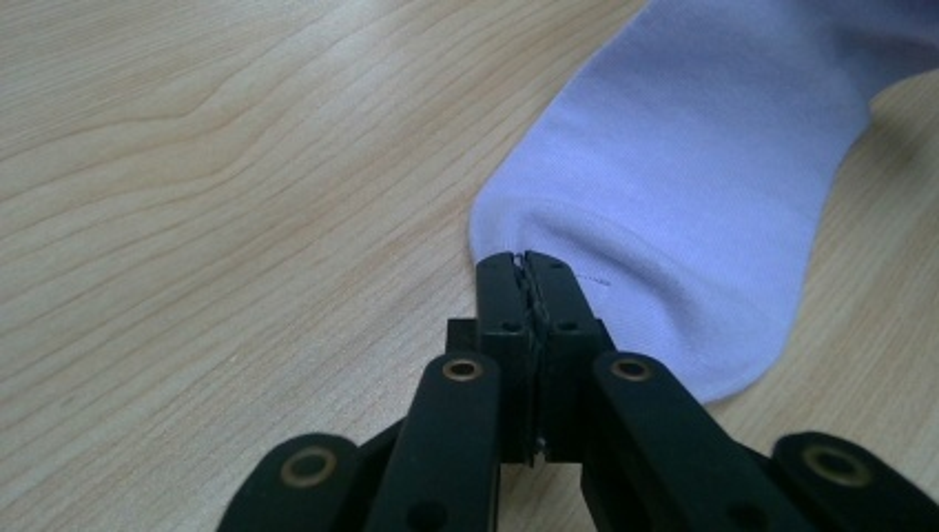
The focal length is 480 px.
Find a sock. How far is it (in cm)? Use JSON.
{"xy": [661, 182], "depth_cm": 12.2}
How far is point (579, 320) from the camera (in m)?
0.077
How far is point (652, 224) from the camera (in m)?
0.112
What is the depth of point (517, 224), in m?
0.106
